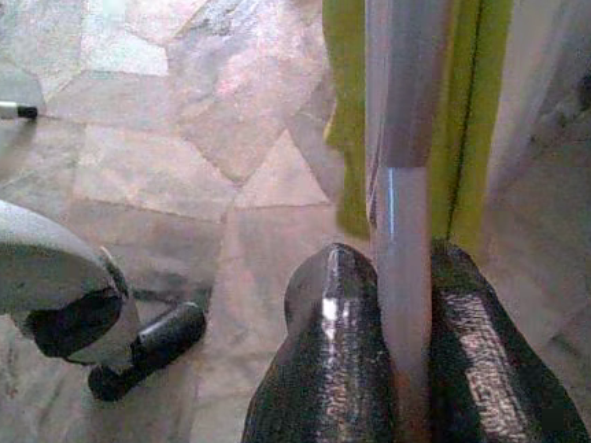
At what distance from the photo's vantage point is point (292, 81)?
1.034 metres

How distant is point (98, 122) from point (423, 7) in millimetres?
1034

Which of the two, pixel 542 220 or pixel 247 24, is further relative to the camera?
pixel 247 24

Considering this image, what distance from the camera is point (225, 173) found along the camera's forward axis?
961 mm

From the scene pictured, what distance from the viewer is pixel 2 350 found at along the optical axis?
33.88 inches

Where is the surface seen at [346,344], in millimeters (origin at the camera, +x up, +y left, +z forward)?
(-14, -6, 62)

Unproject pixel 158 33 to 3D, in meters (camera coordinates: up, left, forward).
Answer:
(0.362, 0.263, 1.097)

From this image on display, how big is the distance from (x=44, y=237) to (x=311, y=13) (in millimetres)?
821

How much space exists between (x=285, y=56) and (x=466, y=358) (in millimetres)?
1051

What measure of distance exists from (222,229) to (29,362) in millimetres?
344

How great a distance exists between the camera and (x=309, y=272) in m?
0.078

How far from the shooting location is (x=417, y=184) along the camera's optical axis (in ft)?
0.235

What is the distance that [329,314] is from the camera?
0.216 ft

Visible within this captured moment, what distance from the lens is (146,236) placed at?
0.921m

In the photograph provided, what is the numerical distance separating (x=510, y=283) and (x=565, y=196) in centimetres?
19.4

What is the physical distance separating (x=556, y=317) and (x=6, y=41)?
3.650 ft

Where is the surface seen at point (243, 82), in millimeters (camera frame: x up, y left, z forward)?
(255, 95, 1039)

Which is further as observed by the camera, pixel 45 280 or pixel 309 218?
pixel 309 218

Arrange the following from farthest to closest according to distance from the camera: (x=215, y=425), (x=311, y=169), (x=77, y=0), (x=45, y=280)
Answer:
(x=77, y=0) > (x=311, y=169) > (x=215, y=425) > (x=45, y=280)

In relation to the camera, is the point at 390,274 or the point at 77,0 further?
the point at 77,0

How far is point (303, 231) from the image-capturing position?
0.911 metres

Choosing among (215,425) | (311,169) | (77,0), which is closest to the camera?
(215,425)

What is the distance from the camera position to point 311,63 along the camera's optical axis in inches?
41.33
